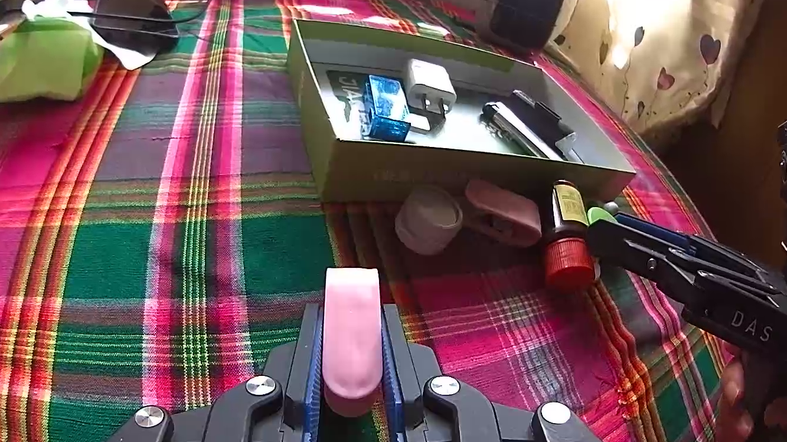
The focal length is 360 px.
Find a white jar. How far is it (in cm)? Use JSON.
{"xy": [429, 220], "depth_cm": 15.0}
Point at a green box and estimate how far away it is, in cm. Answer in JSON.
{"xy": [466, 176], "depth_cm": 17.0}
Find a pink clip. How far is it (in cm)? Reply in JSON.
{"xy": [505, 211], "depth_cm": 16.1}
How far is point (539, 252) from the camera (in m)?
0.180
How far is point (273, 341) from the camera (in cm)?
12.2
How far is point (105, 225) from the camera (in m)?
0.133
